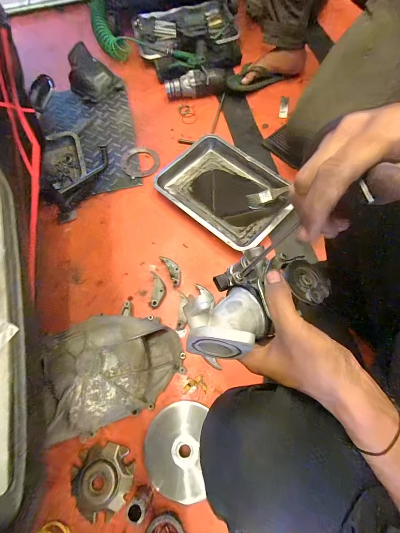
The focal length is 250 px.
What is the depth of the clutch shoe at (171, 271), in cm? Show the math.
Edges: (161, 256), (177, 288)
Real span parallel to the image plane: about 8.9 cm
Span in pixels = sqrt((177 - 161)^2 + (288 - 256)^2) = 36 px
Depth = focal length * real span / span in pixels = 250 * 8.9 / 36 = 61.8 cm
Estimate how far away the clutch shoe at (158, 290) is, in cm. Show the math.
Edges: (155, 272), (152, 309)
Real span parallel to the image plane: about 8.8 cm
Span in pixels = sqrt((155 - 152)^2 + (309 - 272)^2) = 37 px
Depth = focal length * real span / span in pixels = 250 * 8.8 / 37 = 59.5 cm
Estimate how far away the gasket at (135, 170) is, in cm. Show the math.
Edges: (120, 163), (160, 163)
Real span parallel to the image plane: about 12.0 cm
Span in pixels = 160 - 120 = 40 px
Depth = focal length * real span / span in pixels = 250 * 12.0 / 40 = 75.0 cm
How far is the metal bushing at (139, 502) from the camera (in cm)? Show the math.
Edges: (147, 484), (131, 523)
Real span parallel to the image plane: about 7.2 cm
Span in pixels = sqrt((147 - 131)^2 + (523 - 484)^2) = 42 px
Depth = focal length * real span / span in pixels = 250 * 7.2 / 42 = 42.9 cm
